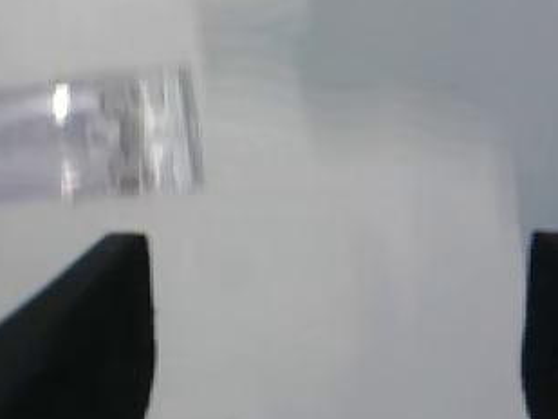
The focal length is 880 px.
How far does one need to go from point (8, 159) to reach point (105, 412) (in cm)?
16.7

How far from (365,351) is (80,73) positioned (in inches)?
4.74

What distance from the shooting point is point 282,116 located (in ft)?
0.831

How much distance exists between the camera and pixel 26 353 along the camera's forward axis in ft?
0.292

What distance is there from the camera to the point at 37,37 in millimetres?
245

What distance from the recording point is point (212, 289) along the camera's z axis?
0.891 ft

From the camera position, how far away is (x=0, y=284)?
10.65 inches

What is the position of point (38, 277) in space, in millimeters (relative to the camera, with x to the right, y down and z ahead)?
(-70, 19, 270)

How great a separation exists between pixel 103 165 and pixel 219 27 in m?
0.052

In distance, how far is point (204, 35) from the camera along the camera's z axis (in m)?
0.245

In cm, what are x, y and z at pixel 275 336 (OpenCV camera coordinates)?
(-0.1, 3.9, 27.7)

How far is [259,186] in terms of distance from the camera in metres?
0.261

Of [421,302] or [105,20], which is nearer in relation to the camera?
[105,20]

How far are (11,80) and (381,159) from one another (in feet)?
0.351

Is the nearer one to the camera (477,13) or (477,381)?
(477,13)

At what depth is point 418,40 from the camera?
246 millimetres

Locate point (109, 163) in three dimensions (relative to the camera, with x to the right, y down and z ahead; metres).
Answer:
(-0.049, -0.013, 0.257)

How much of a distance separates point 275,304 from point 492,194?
0.242 feet

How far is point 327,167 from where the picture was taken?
10.18 inches

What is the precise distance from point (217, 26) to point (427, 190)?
0.258 feet
